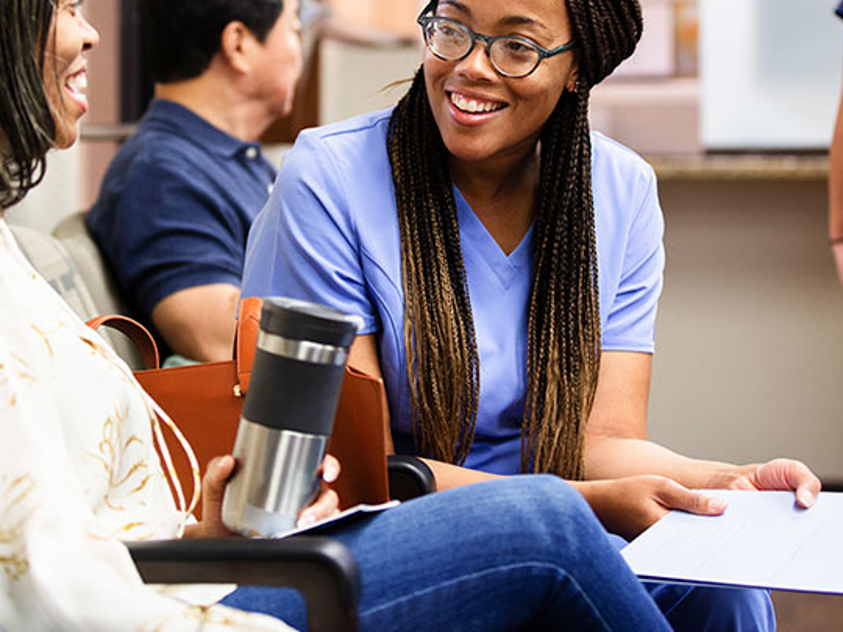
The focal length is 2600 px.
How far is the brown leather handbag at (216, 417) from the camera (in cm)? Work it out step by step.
Edge pixels: (88, 321), (387, 500)
Physical size ≈ 27.3 cm
Apparent size = √((387 - 88)² + (500 - 321)²) = 348 px
Depth = focal length · physical size / apparent size = 2600 · 27.3 / 348 = 204.0 cm
